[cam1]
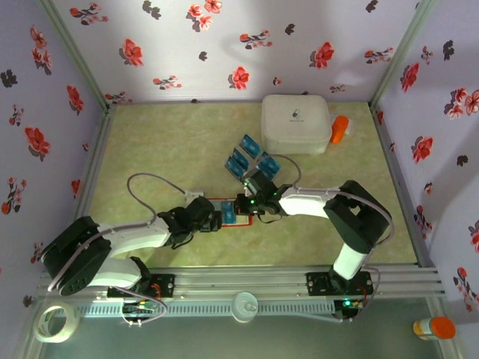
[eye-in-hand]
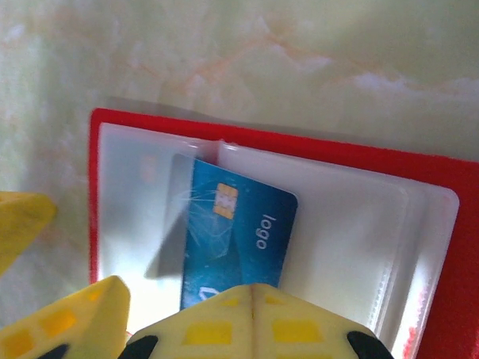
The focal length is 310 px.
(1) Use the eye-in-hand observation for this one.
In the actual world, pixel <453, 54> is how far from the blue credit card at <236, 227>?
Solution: 79mm
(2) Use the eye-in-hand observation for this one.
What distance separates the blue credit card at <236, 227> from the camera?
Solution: 107mm
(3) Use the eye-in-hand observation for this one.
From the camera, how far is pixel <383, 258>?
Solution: 82mm
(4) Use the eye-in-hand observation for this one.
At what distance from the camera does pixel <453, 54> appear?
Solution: 74mm
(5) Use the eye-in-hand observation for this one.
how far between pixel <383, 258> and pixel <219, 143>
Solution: 65mm
